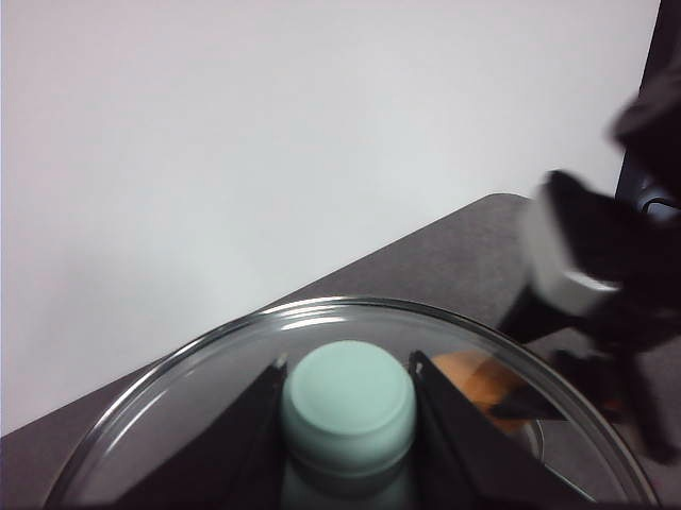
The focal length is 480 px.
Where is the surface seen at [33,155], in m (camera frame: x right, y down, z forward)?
(-0.326, -0.104, 0.503)

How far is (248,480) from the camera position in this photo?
0.085 metres

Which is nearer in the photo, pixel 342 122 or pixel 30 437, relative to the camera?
pixel 30 437

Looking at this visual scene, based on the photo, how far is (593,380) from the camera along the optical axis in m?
0.242

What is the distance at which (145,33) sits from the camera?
1.719ft

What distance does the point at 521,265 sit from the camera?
841 millimetres

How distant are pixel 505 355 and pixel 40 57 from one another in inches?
20.68

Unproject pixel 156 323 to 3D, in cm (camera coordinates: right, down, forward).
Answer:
(-26.7, 9.5, 67.5)

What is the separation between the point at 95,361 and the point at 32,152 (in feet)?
0.927

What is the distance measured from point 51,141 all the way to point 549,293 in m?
0.517

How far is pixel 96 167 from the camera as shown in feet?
1.791

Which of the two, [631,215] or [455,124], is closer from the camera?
[631,215]

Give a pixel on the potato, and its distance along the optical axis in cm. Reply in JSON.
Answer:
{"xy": [475, 380], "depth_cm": 15.6}

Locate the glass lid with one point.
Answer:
(201, 419)

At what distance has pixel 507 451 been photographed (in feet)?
0.254

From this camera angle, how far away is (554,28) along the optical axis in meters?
0.984

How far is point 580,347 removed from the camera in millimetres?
259

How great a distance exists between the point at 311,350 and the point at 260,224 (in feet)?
1.887

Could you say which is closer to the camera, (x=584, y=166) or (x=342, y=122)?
(x=342, y=122)
